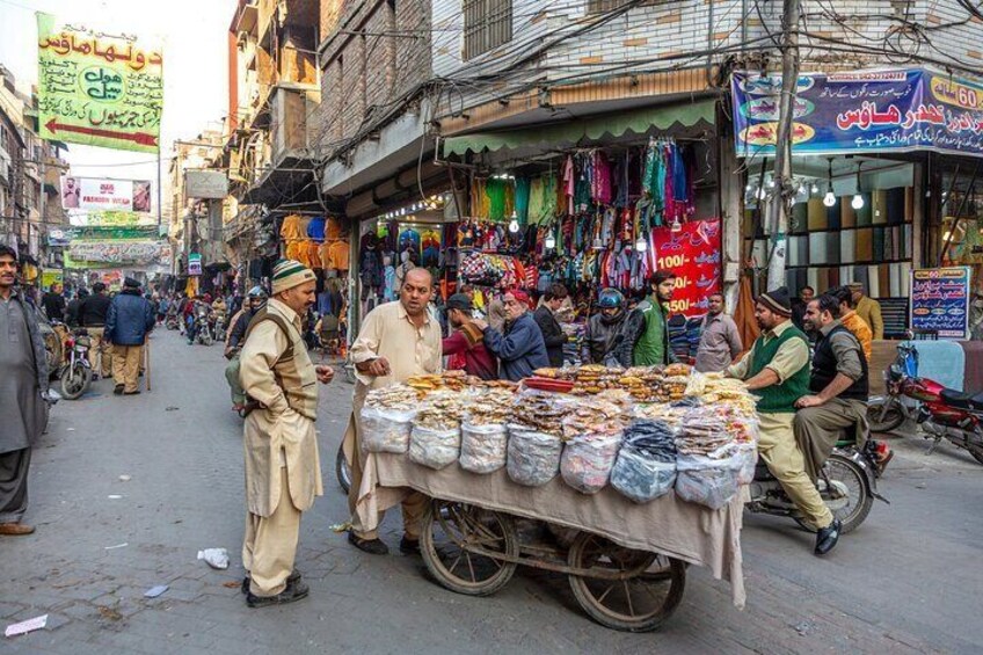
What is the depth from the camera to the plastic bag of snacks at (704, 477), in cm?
314.8
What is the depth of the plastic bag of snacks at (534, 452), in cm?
354.1
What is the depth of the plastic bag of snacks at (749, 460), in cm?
332.2
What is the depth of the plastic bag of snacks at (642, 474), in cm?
325.8
